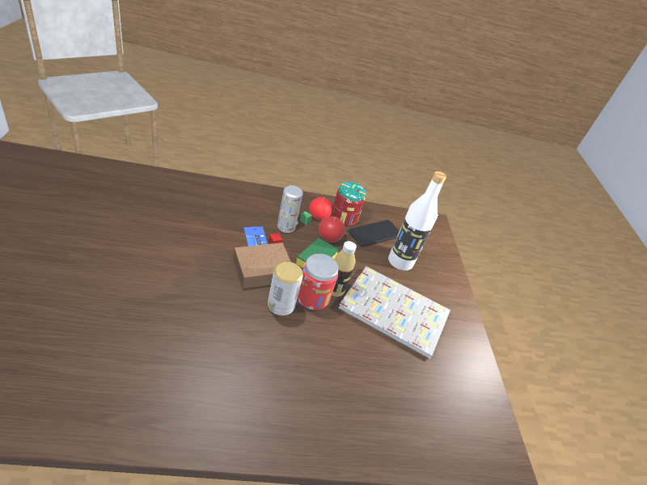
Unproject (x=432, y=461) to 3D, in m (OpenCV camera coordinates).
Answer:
(0.212, 0.426, 0.863)

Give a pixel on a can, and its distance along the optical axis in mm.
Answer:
[285,288], 977 mm

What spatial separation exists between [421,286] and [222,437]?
65.5 cm

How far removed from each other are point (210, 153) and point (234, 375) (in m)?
2.16

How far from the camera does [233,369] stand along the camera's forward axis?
3.012 feet

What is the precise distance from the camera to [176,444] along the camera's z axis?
0.79m

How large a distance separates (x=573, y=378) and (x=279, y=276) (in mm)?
1789

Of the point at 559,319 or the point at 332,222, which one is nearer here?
the point at 332,222

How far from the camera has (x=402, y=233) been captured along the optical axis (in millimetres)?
1192

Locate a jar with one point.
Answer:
(318, 281)

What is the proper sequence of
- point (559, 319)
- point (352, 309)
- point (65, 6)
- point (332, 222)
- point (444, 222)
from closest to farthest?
point (352, 309)
point (332, 222)
point (444, 222)
point (65, 6)
point (559, 319)

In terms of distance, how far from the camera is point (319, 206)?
1.29 metres

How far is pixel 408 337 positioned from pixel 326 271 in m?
0.26

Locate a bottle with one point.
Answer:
(344,267)

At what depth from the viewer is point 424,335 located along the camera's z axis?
1.07 m

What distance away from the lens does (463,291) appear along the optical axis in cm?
124.0

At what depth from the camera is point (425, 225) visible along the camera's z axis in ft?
3.75

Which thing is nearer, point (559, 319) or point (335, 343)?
point (335, 343)

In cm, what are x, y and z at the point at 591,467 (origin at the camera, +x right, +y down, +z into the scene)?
(107.0, 89.9, 176.9)

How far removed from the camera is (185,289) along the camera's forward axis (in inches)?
41.09
